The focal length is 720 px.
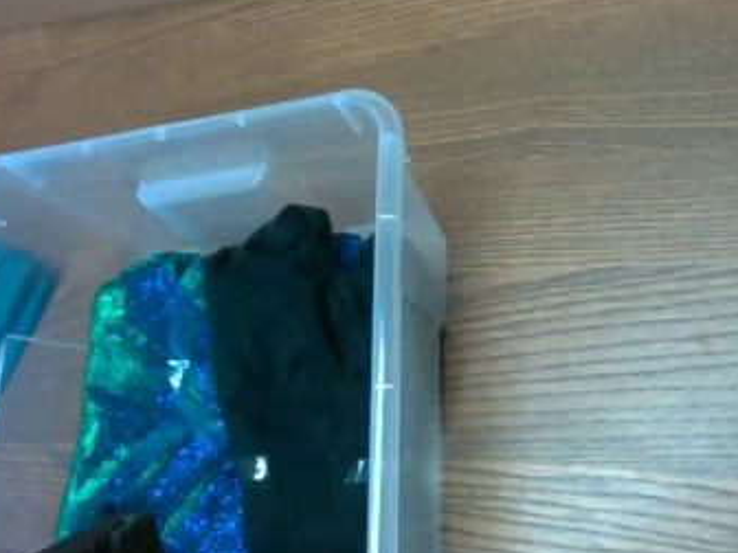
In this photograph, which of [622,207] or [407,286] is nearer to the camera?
[407,286]

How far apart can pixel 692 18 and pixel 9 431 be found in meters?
0.501

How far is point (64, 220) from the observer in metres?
0.501

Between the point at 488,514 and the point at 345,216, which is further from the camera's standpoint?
the point at 345,216

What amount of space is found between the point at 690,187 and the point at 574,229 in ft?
0.252

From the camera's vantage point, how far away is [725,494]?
0.356 metres

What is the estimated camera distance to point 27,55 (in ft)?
2.349

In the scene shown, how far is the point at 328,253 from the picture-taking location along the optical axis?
442 millimetres

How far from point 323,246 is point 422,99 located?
15.1cm

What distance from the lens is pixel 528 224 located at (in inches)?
17.91

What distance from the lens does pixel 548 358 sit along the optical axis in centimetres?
42.1

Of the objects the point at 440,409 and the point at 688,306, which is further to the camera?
the point at 440,409

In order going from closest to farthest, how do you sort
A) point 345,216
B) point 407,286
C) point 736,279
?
1. point 407,286
2. point 736,279
3. point 345,216

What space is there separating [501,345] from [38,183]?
0.297 m

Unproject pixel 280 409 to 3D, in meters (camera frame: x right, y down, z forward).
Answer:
(-0.047, 0.073, 0.405)

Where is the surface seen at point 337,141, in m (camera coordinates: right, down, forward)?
(-0.015, -0.073, 0.398)

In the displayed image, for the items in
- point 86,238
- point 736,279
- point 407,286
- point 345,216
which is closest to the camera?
point 407,286

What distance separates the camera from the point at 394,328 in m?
0.322

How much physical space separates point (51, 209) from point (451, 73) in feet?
0.917

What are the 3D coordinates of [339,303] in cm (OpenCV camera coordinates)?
(-1.5, 1.6, 42.8)

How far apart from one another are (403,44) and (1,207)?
0.288 m

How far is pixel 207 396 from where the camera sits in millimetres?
431

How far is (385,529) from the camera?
294mm
